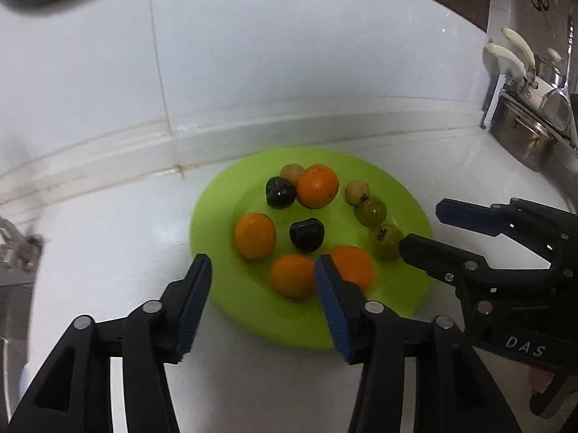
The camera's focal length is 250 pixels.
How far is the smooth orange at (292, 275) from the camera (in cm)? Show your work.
Physical size ≈ 3.0 cm
Endpoints: (292, 254), (292, 297)
Size in pixels = 297 − 254 = 43 px
Depth = focal length × physical size / size in pixels = 250 × 3.0 / 43 = 17.4 cm
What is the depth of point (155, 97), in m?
0.237
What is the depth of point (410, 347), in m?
0.061
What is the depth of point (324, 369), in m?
0.134
